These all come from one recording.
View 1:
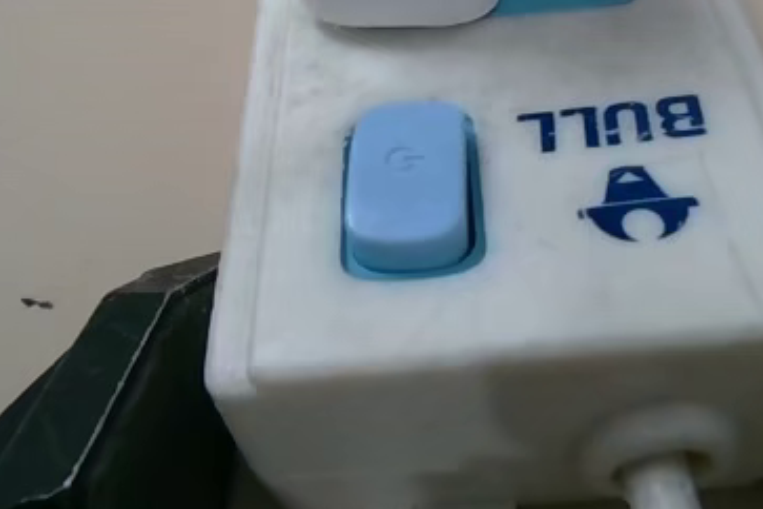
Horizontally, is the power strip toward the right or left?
right

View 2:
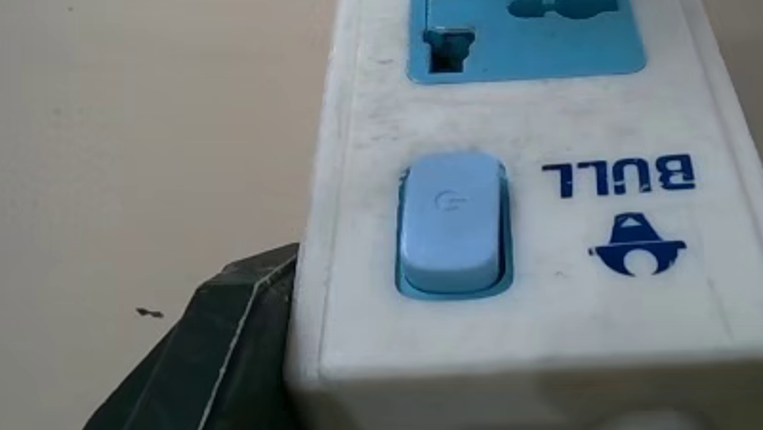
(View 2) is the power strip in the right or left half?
right

